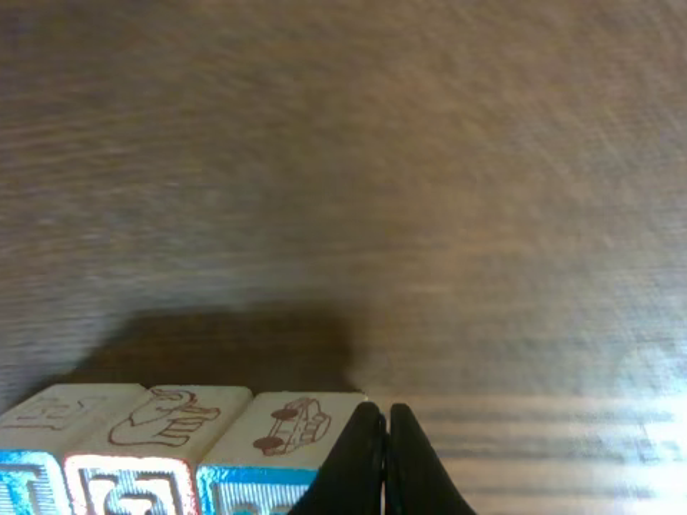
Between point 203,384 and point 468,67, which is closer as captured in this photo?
point 468,67

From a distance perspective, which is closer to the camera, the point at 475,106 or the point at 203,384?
the point at 475,106

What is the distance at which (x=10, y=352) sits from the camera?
0.464 feet

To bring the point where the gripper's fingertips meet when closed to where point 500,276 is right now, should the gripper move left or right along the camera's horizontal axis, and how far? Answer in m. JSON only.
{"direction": "right", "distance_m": 0.029}

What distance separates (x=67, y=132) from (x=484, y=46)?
10.4 cm

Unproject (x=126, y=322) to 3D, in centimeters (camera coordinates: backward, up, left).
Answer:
(-13.0, -1.8, 5.8)

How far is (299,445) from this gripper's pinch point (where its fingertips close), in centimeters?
1.7

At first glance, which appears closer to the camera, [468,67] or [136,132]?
[468,67]

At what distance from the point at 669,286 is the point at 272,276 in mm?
91

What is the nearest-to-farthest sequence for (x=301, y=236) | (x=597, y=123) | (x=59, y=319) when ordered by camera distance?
(x=597, y=123) → (x=301, y=236) → (x=59, y=319)

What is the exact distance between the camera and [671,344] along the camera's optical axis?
0.321ft

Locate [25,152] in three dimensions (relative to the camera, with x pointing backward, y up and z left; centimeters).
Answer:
(-12.7, 2.7, 8.3)

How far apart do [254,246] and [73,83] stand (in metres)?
0.06

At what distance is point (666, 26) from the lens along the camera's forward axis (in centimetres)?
8.7

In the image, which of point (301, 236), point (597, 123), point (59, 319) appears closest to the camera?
point (597, 123)

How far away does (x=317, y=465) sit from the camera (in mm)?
89

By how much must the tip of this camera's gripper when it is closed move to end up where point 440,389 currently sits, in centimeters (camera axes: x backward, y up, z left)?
(-1.8, 0.2, -1.6)

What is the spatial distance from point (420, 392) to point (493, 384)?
0.059 ft

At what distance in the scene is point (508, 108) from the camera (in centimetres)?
9.7

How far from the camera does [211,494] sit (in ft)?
0.31

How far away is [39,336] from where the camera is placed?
0.14 m

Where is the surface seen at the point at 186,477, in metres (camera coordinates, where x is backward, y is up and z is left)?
(-0.094, -0.043, 0.031)

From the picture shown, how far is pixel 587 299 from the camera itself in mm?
101

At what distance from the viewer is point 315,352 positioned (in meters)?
0.12

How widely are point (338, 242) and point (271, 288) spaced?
0.02 metres

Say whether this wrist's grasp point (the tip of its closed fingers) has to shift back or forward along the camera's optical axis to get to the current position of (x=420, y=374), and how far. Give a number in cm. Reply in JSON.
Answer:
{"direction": "forward", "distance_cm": 1.9}
